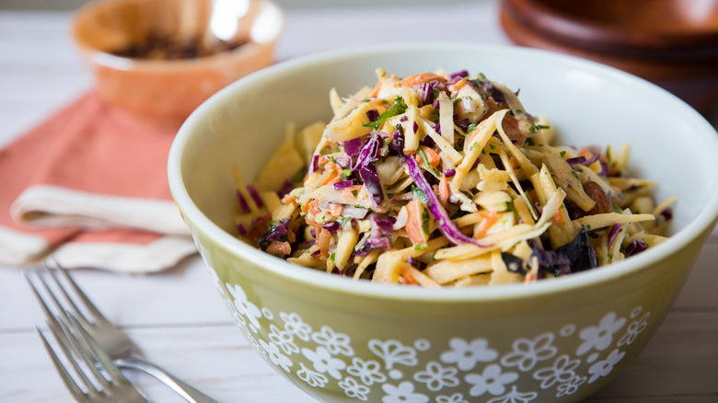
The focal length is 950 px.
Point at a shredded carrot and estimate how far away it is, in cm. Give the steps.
Location: (420, 79)
Edge pixels: (397, 83), (445, 78)
Size in the image = √((445 - 397)² + (83 - 78)²) = 48 px
Physical size ≈ 2.0 cm
Distance = focal length · physical size / size in the image = 950 · 2.0 / 48 = 39.6 cm
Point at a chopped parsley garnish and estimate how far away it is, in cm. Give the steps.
Location: (389, 113)
Edge pixels: (364, 126), (405, 102)
Size in the image = √((405 - 364)² + (126 - 102)²) = 48 px
Physical size ≈ 1.8 cm
Distance = focal length · physical size / size in the image = 950 · 1.8 / 48 = 35.6 cm
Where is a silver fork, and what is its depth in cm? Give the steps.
Location: (87, 366)
Edge pixels: (47, 320), (122, 402)
Size in the image = √((122 - 47)² + (402 - 320)²) = 111 px
Physical size ≈ 4.4 cm
Distance = focal length · physical size / size in the image = 950 · 4.4 / 111 = 37.7 cm
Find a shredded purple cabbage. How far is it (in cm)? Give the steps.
Location: (438, 208)
Edge pixels: (406, 158), (477, 246)
Size in the image = √((477 - 406)² + (246 - 158)²) = 113 px
Physical size ≈ 4.1 cm
Distance = focal length · physical size / size in the image = 950 · 4.1 / 113 = 34.5 cm
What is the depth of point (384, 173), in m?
0.363
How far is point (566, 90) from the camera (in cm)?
43.3
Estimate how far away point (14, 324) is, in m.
0.422
